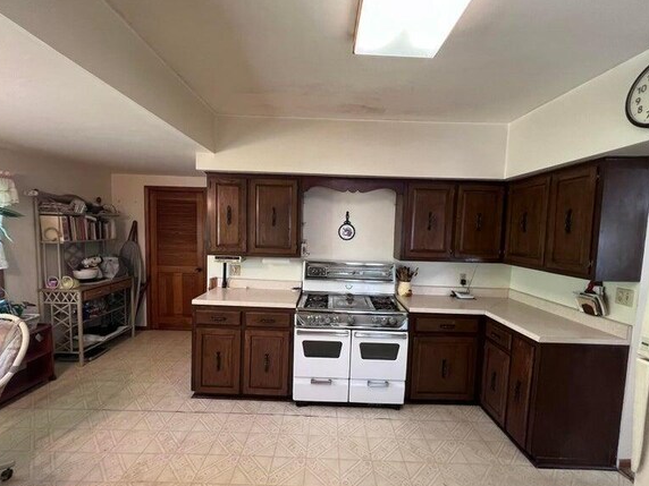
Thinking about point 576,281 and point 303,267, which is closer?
point 576,281

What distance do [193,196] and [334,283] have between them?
2.53 m

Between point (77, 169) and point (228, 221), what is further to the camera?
point (77, 169)

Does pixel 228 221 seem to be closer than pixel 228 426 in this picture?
No

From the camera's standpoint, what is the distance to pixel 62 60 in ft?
4.03

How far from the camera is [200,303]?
265 centimetres

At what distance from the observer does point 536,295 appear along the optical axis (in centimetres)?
279

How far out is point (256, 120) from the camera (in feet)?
9.13

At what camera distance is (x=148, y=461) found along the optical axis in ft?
6.49

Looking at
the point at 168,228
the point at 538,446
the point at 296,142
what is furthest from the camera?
the point at 168,228

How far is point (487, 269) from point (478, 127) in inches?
55.8

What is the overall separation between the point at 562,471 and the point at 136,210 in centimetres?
519

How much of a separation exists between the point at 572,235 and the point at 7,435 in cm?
425

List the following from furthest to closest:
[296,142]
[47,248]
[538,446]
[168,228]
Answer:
[168,228], [47,248], [296,142], [538,446]

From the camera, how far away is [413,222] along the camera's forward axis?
9.38ft

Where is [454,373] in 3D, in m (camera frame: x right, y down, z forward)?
(1.16, 1.17, 2.67)

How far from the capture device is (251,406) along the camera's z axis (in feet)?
8.63

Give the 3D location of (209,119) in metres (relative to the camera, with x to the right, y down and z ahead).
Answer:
(-0.98, -1.05, 2.64)

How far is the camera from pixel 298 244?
9.48 feet

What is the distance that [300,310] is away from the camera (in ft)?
8.52

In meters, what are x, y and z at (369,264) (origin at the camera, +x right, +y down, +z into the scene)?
(0.45, 0.22, 3.02)

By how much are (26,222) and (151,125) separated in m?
2.21

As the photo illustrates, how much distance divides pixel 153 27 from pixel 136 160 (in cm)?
207
